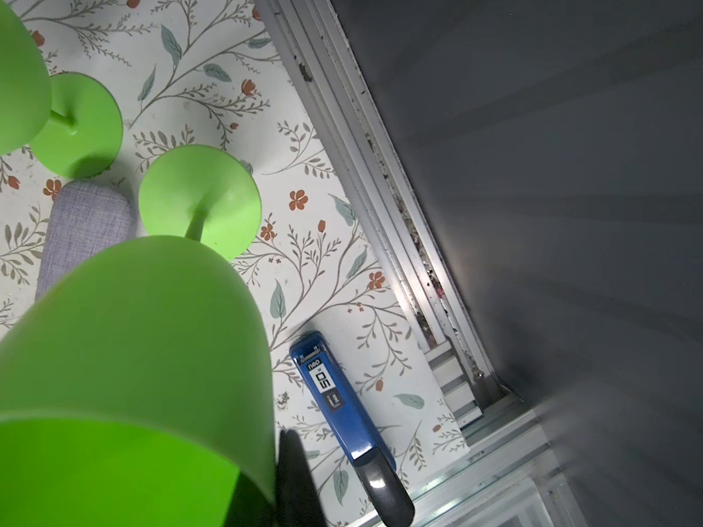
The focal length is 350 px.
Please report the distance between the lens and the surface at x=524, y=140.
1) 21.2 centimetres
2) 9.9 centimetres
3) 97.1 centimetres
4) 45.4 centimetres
1
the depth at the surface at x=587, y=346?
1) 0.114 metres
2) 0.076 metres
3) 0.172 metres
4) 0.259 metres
4
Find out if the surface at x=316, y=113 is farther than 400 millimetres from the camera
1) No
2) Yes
1
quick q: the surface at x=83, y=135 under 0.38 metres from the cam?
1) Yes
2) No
1
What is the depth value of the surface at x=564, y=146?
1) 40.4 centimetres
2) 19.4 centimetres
2
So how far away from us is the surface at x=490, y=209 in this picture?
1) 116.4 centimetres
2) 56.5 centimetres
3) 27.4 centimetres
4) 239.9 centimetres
3
